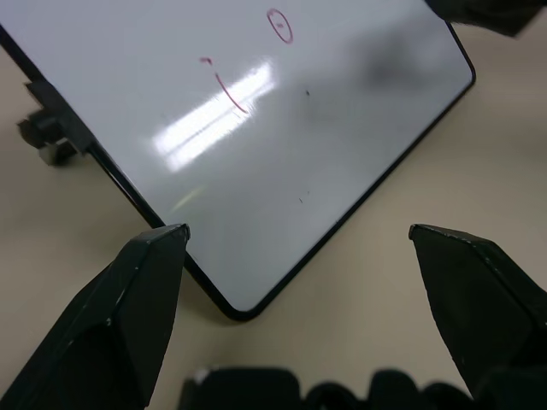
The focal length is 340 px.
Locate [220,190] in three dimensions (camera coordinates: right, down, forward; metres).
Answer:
(-0.025, -0.007, 0.159)

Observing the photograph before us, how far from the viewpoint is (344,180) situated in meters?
0.194

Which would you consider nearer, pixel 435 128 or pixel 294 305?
pixel 294 305

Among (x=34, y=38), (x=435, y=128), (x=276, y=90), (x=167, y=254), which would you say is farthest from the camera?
(x=435, y=128)

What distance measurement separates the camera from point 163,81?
15.0cm

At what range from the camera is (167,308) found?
8.4 centimetres

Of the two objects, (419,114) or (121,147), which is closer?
(121,147)

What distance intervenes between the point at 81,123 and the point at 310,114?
0.371ft

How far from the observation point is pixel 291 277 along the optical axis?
170mm

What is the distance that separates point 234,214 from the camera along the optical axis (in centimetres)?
16.0

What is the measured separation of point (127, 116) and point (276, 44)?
0.089 meters

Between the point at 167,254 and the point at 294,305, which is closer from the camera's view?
the point at 167,254

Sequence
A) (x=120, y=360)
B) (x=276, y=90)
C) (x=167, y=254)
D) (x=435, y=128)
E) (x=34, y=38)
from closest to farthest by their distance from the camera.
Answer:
(x=120, y=360), (x=167, y=254), (x=34, y=38), (x=276, y=90), (x=435, y=128)

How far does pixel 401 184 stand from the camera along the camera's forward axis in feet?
0.698

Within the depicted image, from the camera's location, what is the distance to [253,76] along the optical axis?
17.3cm

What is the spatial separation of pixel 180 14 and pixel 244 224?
0.337ft

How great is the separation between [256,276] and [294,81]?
0.350 feet

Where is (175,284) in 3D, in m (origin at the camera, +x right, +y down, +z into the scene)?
(-0.027, 0.022, 0.092)

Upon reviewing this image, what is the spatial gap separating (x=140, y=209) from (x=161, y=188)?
13 millimetres

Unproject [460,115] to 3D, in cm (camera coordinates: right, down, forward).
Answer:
(13.9, -6.8, 24.9)

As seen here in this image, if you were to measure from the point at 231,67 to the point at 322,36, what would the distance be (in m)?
0.066

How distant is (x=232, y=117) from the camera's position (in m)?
0.165

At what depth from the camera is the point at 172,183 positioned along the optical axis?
5.85 inches
